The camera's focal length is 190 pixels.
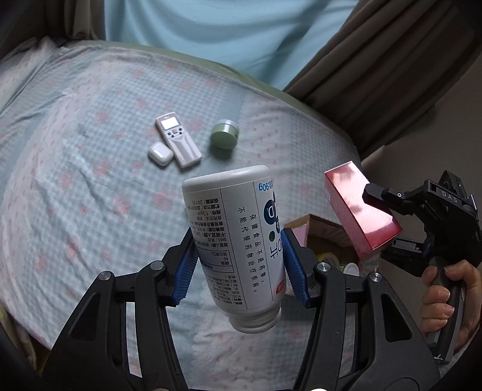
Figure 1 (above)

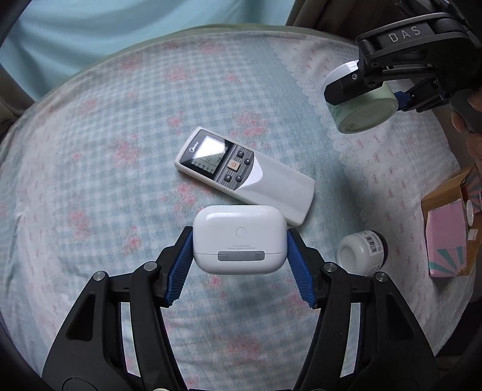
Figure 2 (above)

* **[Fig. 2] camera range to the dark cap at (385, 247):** 150 millimeters
